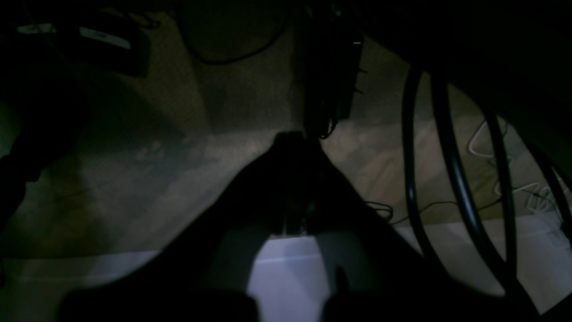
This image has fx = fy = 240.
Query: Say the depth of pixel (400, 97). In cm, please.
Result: 67 cm
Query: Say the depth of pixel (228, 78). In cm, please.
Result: 60 cm
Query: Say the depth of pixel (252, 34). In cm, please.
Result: 53 cm
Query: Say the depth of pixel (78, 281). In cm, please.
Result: 109 cm
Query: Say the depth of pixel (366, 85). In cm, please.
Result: 64 cm
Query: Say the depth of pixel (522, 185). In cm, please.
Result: 106 cm
